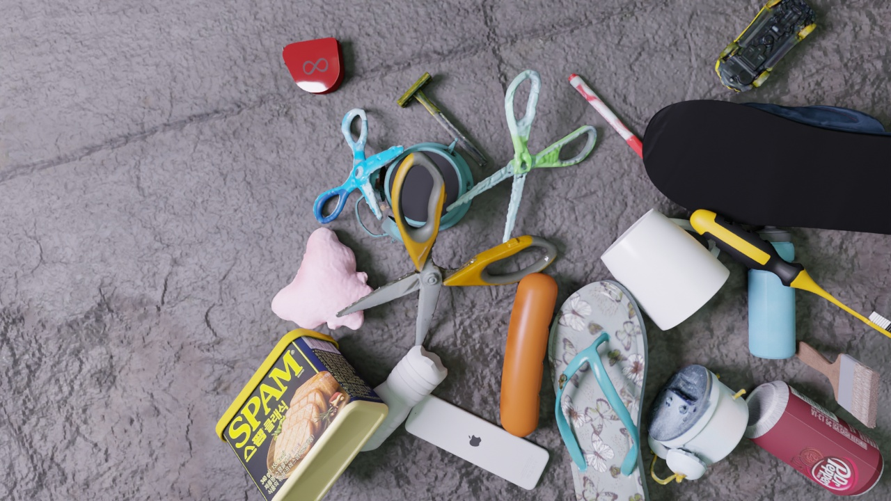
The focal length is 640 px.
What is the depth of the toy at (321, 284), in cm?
63.3
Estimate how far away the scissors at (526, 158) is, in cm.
60.0
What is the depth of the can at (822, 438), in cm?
60.1
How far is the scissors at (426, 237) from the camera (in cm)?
59.7
